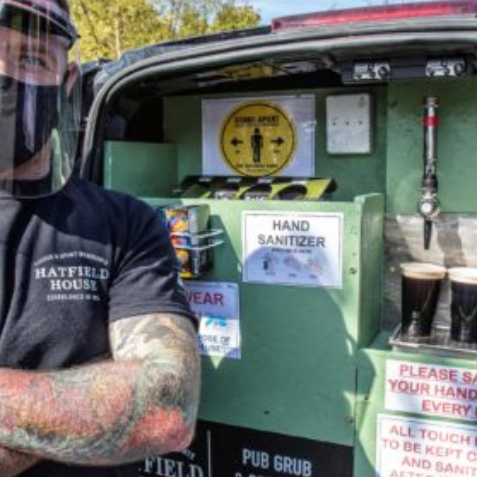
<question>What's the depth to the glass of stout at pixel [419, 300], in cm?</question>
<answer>134 cm</answer>
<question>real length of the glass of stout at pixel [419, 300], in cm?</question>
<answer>15 cm</answer>
